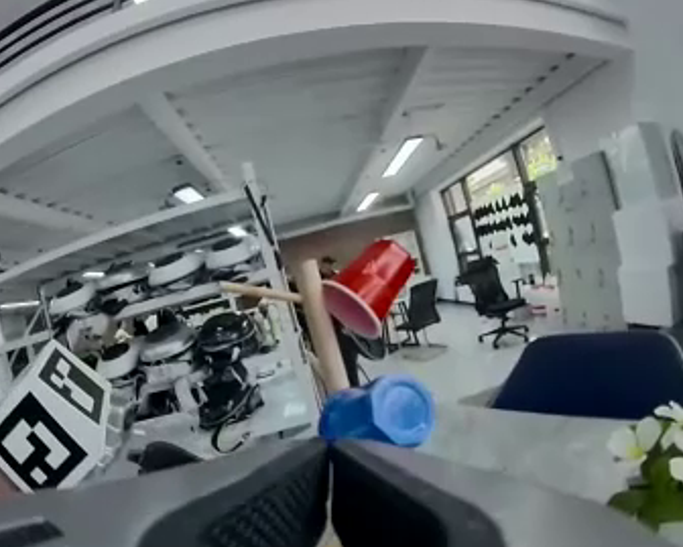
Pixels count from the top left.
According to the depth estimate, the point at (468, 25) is 1.6 metres from the camera.
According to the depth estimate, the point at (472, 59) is 2.4 metres from the camera.
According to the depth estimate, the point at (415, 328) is 3.8 metres from the camera.
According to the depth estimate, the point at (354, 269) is 0.3 metres from the camera.
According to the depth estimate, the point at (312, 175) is 4.4 metres from the camera.
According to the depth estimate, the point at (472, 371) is 2.9 metres from the camera.
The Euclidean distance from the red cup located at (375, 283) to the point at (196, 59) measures 1.8 metres.
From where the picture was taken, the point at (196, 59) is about 1.4 metres away.
